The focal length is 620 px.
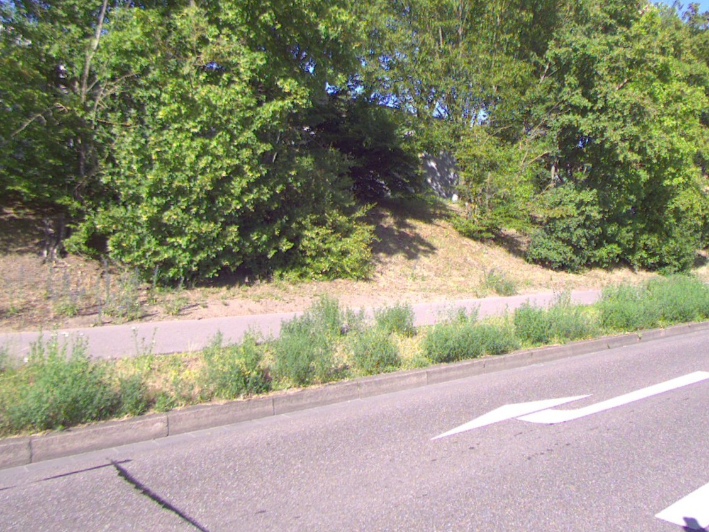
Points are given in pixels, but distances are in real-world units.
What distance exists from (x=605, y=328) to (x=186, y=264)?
6.79 metres

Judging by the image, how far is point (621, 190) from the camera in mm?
18140

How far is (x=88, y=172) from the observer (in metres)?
10.6

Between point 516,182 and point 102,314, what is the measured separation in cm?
1253

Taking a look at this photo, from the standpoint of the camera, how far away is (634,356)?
28.7ft

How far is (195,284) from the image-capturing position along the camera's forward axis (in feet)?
35.9

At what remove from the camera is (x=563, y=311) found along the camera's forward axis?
10067 mm

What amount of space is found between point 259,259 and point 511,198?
8.81m

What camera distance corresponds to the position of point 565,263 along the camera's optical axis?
19.0 m

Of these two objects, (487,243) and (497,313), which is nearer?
(497,313)

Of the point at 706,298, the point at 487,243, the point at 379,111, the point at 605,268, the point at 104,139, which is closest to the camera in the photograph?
the point at 104,139

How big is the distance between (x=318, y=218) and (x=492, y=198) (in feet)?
23.8

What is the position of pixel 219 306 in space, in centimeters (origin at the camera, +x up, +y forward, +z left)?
(-63, 1023, 220)

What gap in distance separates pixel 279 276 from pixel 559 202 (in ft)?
31.7

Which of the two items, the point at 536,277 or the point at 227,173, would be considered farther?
the point at 536,277

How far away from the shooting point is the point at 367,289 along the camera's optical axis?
12583 millimetres

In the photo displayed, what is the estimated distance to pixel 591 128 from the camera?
627 inches

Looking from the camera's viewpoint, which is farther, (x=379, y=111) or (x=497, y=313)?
(x=379, y=111)

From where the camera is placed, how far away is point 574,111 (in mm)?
16856

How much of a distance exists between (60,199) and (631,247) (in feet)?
59.1

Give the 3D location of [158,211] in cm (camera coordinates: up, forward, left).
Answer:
(85, 1002, 313)

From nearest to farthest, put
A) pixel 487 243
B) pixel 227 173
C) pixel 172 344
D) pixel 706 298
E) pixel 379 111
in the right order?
pixel 172 344 < pixel 227 173 < pixel 706 298 < pixel 379 111 < pixel 487 243

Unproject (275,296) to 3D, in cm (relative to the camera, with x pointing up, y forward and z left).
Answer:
(-52, 1107, 140)
